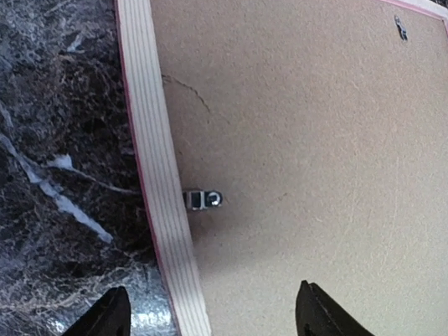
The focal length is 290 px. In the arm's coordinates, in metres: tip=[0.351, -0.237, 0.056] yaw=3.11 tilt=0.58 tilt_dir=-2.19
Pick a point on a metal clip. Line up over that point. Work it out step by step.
Metal clip: pixel (198, 200)
Spot straight below the gripper: (194, 279)
Error right in the image: about 0.004 m
Error up in the image: about 0.033 m
Image right, in the arm's axes = (cos(yaw), sin(yaw)) = (cos(3.11), sin(3.11)) = (-1.000, 0.032)
Image up, in the arm's axes = (-sin(yaw), cos(yaw)) = (-0.032, -1.000)
Move = error right * image right + error up * image up = 0.004 * (-1.000, 0.032) + 0.033 * (-0.032, -1.000) = (-0.005, -0.033) m
New position = tip + move = (0.351, -0.237) + (-0.005, -0.033) = (0.346, -0.270) m
Length of the move = sqrt((-0.005)^2 + (-0.033)^2) = 0.033 m
Lined up already (within 0.02 m)? 0.033 >= 0.02, so no
